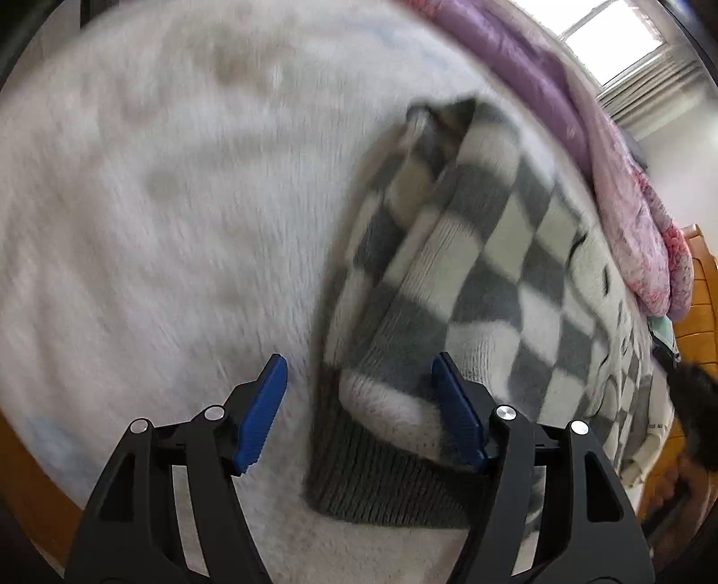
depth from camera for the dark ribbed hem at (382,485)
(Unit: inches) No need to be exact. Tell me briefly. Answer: Estimated at 4 inches.
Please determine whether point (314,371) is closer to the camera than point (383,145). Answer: Yep
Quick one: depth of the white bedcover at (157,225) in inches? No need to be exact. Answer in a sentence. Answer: It's roughly 4 inches from the lens.
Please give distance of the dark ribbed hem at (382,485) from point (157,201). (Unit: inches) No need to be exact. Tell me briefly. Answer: ~7 inches
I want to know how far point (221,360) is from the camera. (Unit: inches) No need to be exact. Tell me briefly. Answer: Looks like 4 inches.
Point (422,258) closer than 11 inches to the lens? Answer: Yep
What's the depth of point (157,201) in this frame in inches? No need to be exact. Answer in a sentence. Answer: I'd estimate 4 inches.
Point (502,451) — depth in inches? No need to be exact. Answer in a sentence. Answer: The depth is 2 inches.
